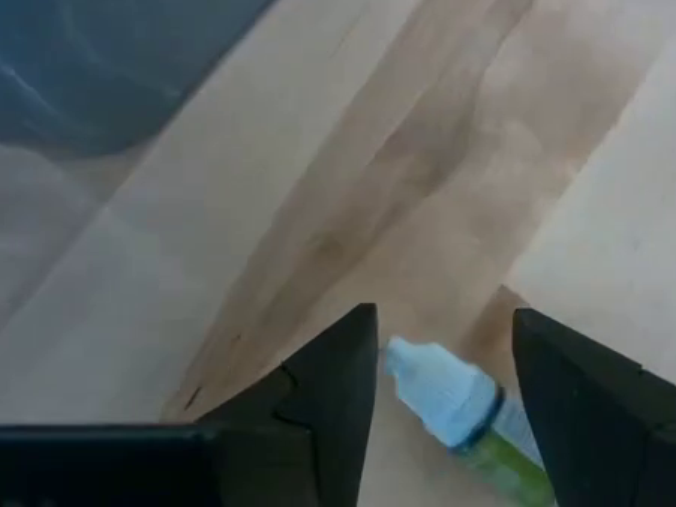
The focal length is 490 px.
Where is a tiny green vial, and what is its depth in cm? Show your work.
Location: (477, 419)
Edges: (449, 448), (502, 388)
Size in pixels = √((502 − 449)² + (448 − 388)²) = 80 px
Actual size ≈ 1.8 cm
Depth = focal length × actual size ÷ size in pixels = 490 × 1.8 ÷ 80 = 11.0 cm
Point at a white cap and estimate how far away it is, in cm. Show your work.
Location: (447, 389)
Edges: (389, 342), (482, 423)
Size in pixels = √((482 − 389)² + (423 − 342)²) = 123 px
Actual size ≈ 2.8 cm
Depth = focal length × actual size ÷ size in pixels = 490 × 2.8 ÷ 123 = 11.2 cm
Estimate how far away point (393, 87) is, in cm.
12.2
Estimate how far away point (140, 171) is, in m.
0.12
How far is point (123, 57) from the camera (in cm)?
11.7
